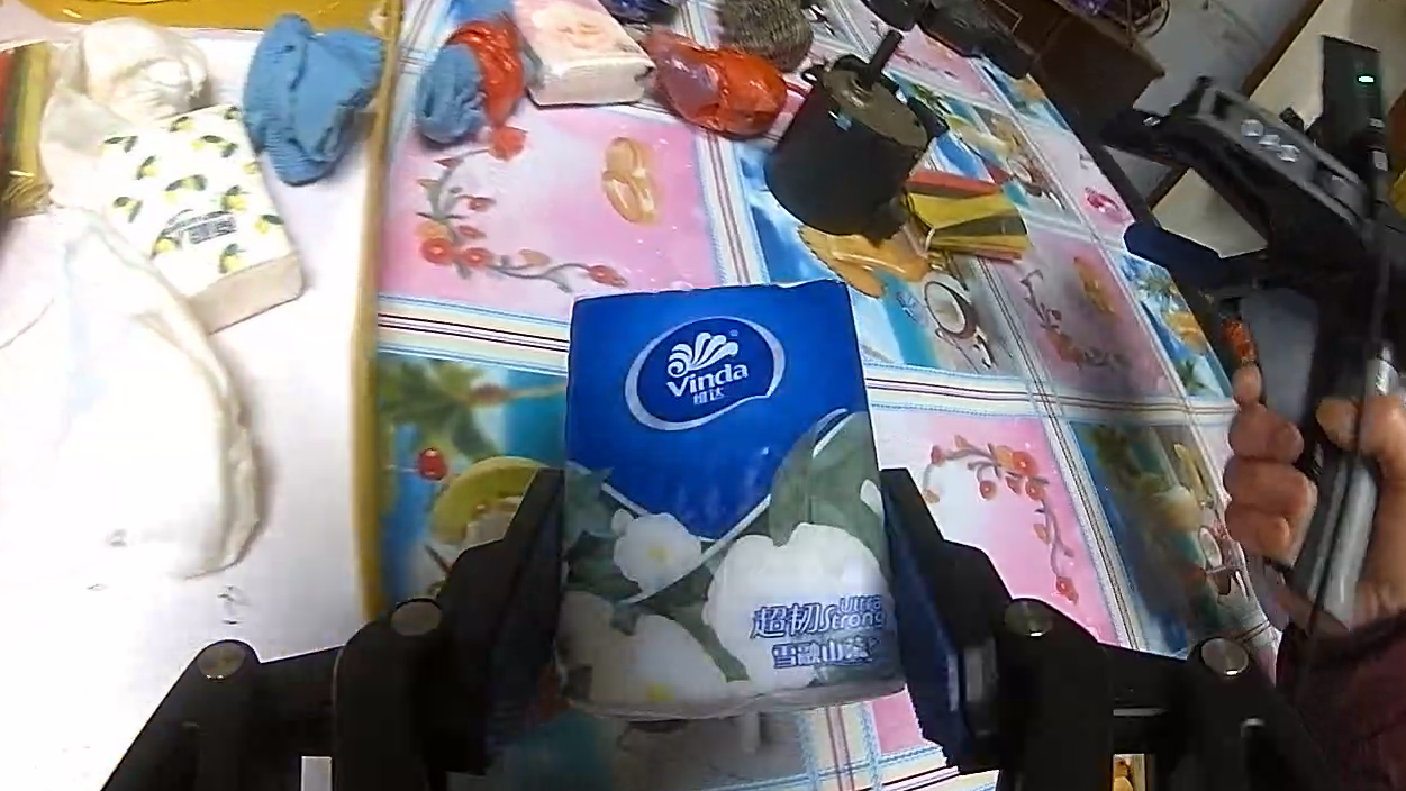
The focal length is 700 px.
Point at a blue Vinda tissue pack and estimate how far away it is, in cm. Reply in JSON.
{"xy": [723, 467], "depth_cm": 10.2}
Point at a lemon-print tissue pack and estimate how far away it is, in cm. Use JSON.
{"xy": [206, 209], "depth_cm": 15.4}
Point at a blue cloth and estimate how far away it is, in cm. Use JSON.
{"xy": [313, 97], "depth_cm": 18.5}
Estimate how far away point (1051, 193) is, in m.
0.461
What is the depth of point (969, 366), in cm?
29.2
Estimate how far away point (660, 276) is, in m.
0.252
